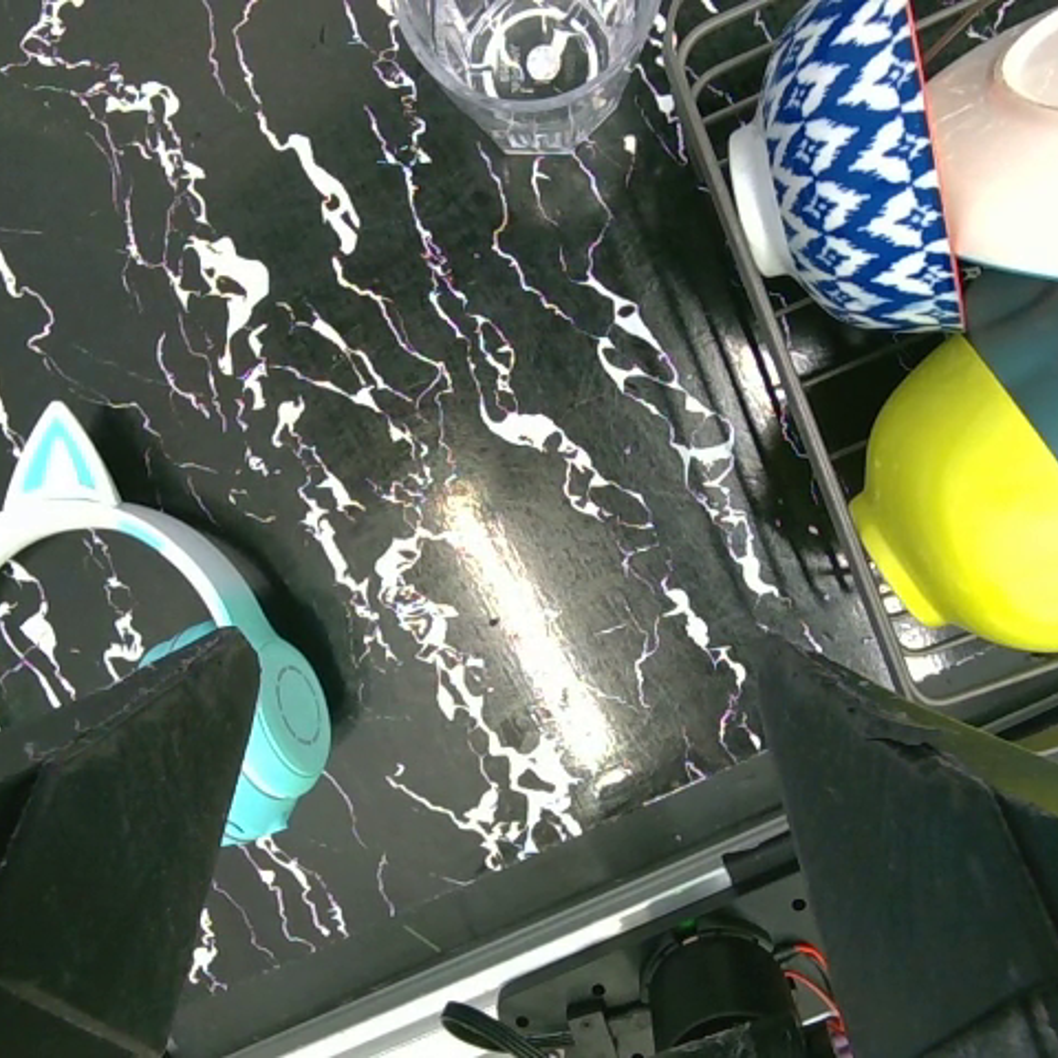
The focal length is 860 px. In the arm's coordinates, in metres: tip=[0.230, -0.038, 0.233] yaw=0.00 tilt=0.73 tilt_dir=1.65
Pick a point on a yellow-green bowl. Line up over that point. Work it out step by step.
Yellow-green bowl: pixel (970, 516)
Spot straight below the gripper: (553, 511)
Offset right in the picture ≈ 0.125 m
Offset up in the picture ≈ 0.013 m
Picture right, in the arm's axes = (cos(yaw), sin(yaw)) = (cos(0.00), sin(0.00)) = (1.000, 0.000)
Picture up, in the arm's axes = (-sin(yaw), cos(yaw)) = (0.000, 1.000)
Move = offset right × picture right + offset up × picture up = 0.125 × (1.000, 0.000) + 0.013 × (0.000, 1.000) = (0.125, 0.013) m
New position = tip + move = (0.230, -0.038) + (0.125, 0.013) = (0.355, -0.025) m
Distance to move = √(0.125² + 0.013²) = 0.126 m
Lined up to begin with (within 0.02 m)? 0.126 ≥ 0.02, so no
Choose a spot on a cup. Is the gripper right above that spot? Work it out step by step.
Cup: pixel (534, 67)
Spot straight below the gripper: (553, 511)
Offset right in the picture ≈ -0.011 m
Offset up in the picture ≈ 0.179 m
Picture right, in the arm's axes = (cos(yaw), sin(yaw)) = (cos(0.00), sin(0.00)) = (1.000, 0.000)
Picture up, in the arm's axes = (-sin(yaw), cos(yaw)) = (0.000, 1.000)
Move = offset right × picture right + offset up × picture up = -0.011 × (1.000, 0.000) + 0.179 × (0.000, 1.000) = (-0.011, 0.179) m
New position = tip + move = (0.230, -0.038) + (-0.011, 0.179) = (0.219, 0.141) m
Distance to move = √((-0.011)² + 0.179²) = 0.179 m
Lined up (within 0.02 m)? 0.179 ≥ 0.02, so no
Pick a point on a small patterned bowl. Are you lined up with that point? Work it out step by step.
Small patterned bowl: pixel (834, 177)
Spot straight below the gripper: (553, 511)
Offset right in the picture ≈ 0.079 m
Offset up in the picture ≈ 0.106 m
Picture right, in the arm's axes = (cos(yaw), sin(yaw)) = (cos(0.00), sin(0.00)) = (1.000, 0.000)
Picture up, in the arm's axes = (-sin(yaw), cos(yaw)) = (0.000, 1.000)
Move = offset right × picture right + offset up × picture up = 0.079 × (1.000, 0.000) + 0.106 × (0.000, 1.000) = (0.079, 0.106) m
New position = tip + move = (0.230, -0.038) + (0.079, 0.106) = (0.309, 0.068) m
Distance to move = √(0.079² + 0.106²) = 0.132 m
Lined up (within 0.02 m)? 0.132 ≥ 0.02, so no
